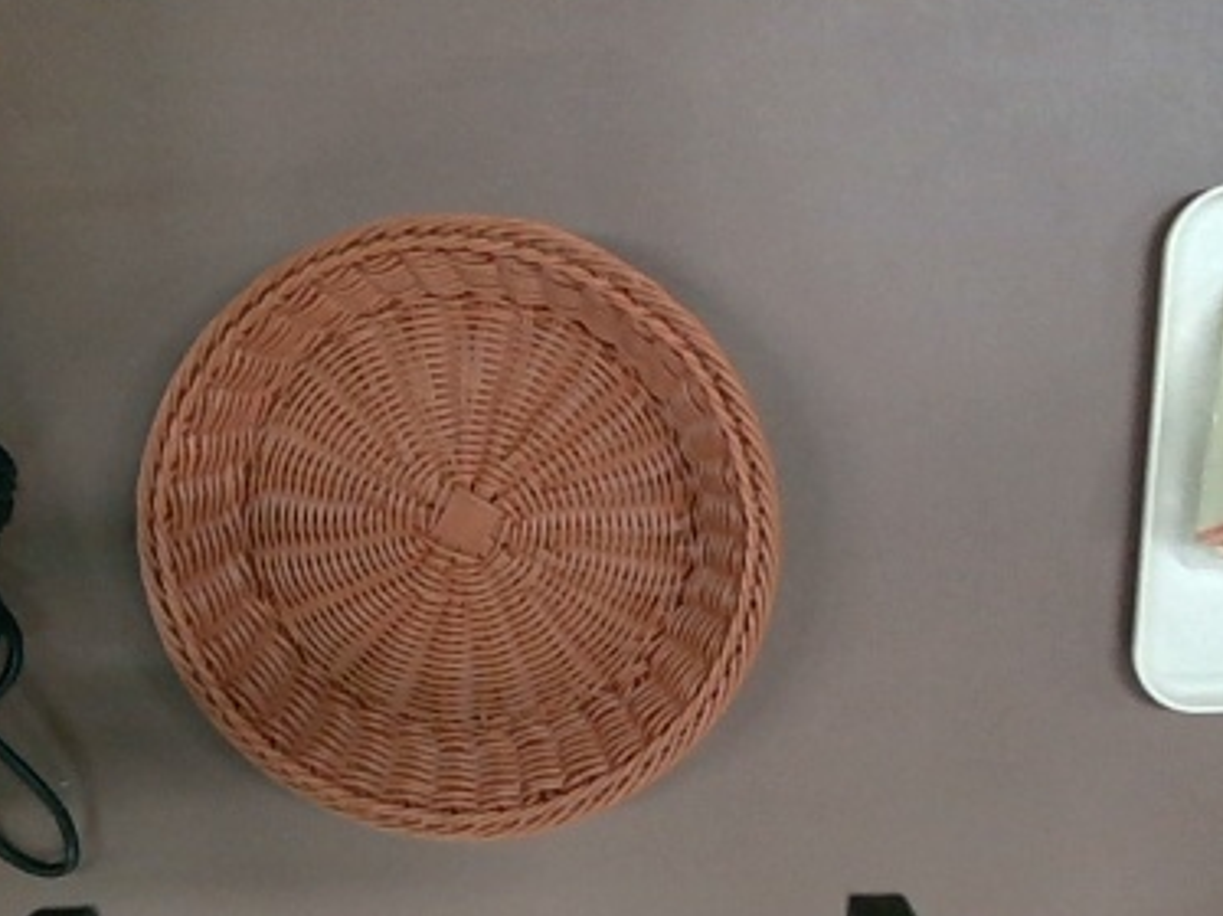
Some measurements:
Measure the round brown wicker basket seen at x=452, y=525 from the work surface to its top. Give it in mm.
I'd say 58 mm.

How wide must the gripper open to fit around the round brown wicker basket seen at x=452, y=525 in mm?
287 mm

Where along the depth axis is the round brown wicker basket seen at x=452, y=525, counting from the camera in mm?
Its depth is about 622 mm.

